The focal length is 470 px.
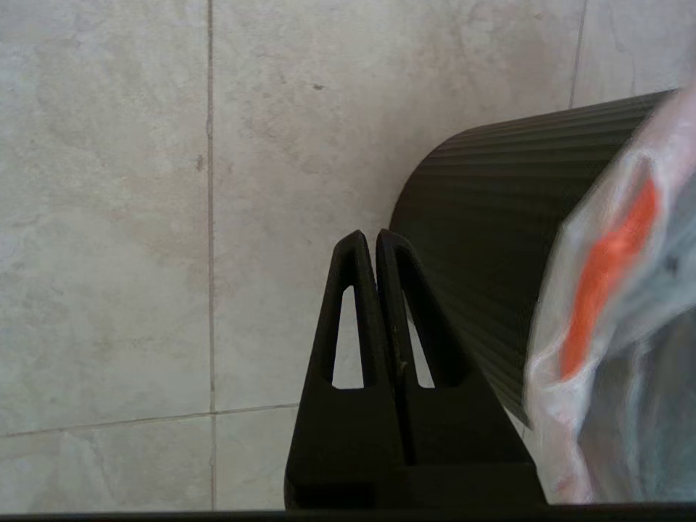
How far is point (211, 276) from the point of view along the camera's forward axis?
0.35 meters

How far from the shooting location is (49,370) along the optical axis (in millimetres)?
322

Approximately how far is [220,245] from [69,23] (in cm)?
16.8

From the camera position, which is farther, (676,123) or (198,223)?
(198,223)

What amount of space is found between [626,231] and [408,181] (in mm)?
252

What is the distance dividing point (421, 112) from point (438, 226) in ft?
0.38

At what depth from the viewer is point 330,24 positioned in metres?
0.34

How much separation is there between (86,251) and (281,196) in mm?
141

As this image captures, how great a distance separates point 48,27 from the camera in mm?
283

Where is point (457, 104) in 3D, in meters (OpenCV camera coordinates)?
(0.087, -0.126, 0.384)

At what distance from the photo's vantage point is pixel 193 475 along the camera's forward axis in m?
0.37

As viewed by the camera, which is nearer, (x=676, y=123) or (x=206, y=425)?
(x=676, y=123)

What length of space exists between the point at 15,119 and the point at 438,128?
297 mm

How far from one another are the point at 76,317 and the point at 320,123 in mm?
223

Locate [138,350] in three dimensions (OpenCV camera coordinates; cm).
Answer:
(-15.5, 6.6, 33.9)

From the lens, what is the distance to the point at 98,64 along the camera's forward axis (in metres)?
0.30

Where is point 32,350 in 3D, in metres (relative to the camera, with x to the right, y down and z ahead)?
(-0.219, 0.062, 0.316)

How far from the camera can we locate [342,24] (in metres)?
0.34

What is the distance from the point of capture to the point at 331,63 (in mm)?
346

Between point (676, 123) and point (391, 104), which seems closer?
point (676, 123)

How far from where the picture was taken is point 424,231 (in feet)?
1.06
